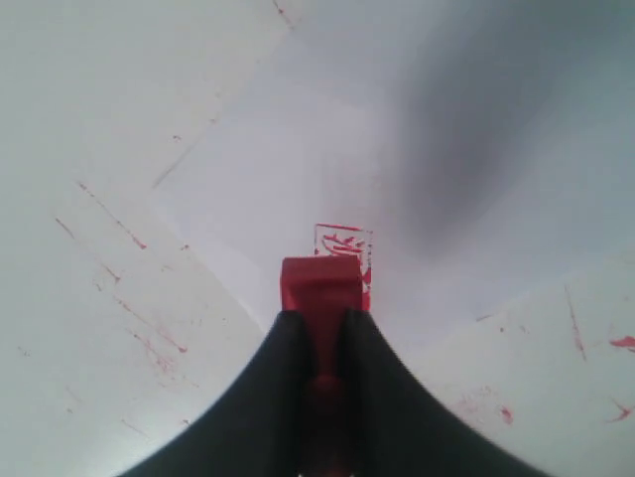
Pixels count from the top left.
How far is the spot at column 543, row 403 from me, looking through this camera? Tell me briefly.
156 mm.

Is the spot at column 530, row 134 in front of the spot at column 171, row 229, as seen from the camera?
Yep

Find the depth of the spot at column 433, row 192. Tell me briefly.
It's roughly 147 mm from the lens.

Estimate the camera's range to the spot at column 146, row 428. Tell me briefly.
Maybe 223 mm.

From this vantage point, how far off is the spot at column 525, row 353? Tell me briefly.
Depth: 153 mm.

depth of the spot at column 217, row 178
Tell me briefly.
Depth: 170 mm.

